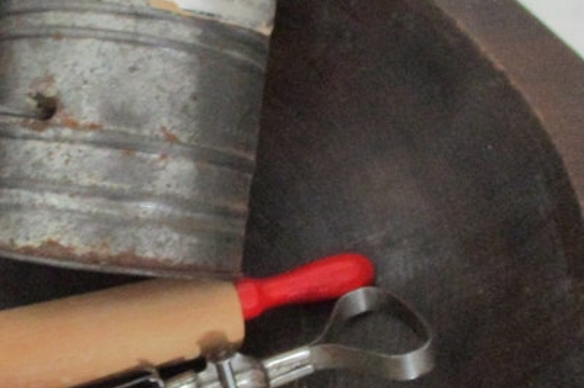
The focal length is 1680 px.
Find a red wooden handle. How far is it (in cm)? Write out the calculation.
Location: (305, 283)
Edge pixels: (240, 299), (373, 266)
Size in the image = √((373 - 240)² + (299 - 266)²) = 137 px
Actual size ≈ 4.1 cm
Depth = focal length · actual size / size in the image = 1680 · 4.1 / 137 = 50.3 cm
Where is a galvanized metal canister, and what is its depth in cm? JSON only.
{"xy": [129, 89], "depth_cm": 44.9}
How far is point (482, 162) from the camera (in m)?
0.487
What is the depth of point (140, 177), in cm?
45.0
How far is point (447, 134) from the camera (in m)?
0.496
